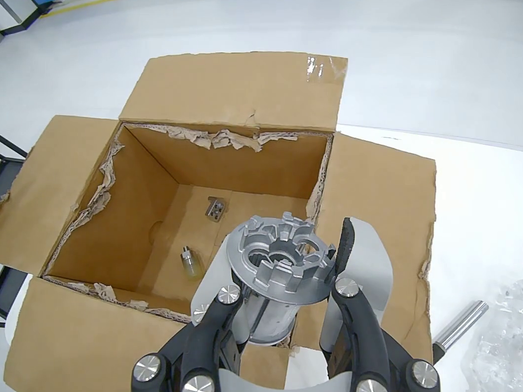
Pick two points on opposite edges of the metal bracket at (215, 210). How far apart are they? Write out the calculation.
Actual span ≈ 4.2 cm
Endpoints: (213, 220), (218, 197)
Span in the image = sqrt((218 - 213)^2 + (220 - 197)^2) = 24 px
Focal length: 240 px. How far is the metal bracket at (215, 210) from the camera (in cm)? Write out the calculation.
Distance from the camera = focal length * actual span / span in the image = 240 * 4.2 / 24 = 42.0 cm
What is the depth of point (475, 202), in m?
0.379
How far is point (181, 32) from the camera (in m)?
1.830
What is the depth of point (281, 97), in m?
0.292
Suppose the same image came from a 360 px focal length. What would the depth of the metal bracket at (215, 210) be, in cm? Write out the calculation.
Distance from the camera = focal length * actual span / span in the image = 360 * 4.2 / 24 = 63.0 cm
